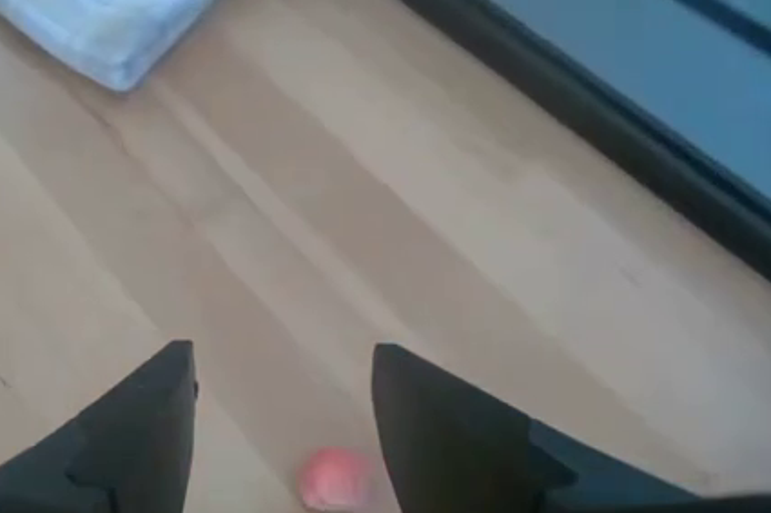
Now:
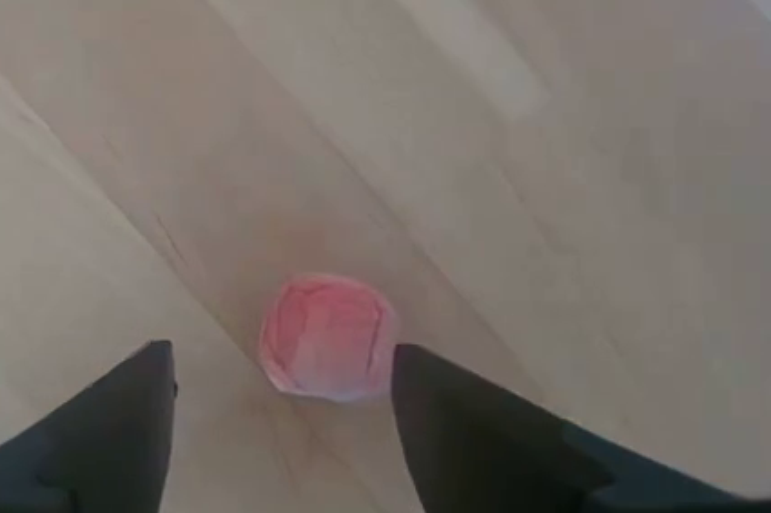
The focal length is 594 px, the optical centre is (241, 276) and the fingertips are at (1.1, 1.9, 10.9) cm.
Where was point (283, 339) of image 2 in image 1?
[313, 477]
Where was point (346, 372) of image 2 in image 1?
[347, 490]
